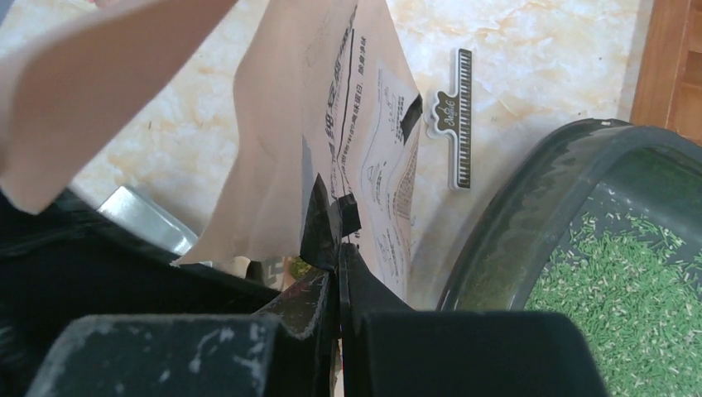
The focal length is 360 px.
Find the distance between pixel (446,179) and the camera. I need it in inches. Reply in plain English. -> Looking through the camera, pixel (446,179) is about 14.0 inches away.
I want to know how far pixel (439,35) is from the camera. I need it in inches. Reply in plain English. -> Pixel (439,35) has a depth from the camera of 14.9 inches.
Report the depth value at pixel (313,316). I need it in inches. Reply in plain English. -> The distance from the camera to pixel (313,316) is 2.9 inches.
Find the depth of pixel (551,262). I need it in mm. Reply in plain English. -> The distance from the camera to pixel (551,262) is 338 millimetres.
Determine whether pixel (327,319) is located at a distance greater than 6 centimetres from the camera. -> yes
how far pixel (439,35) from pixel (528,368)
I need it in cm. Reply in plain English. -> Going straight from pixel (439,35) to pixel (528,368) covers 40.5 centimetres.
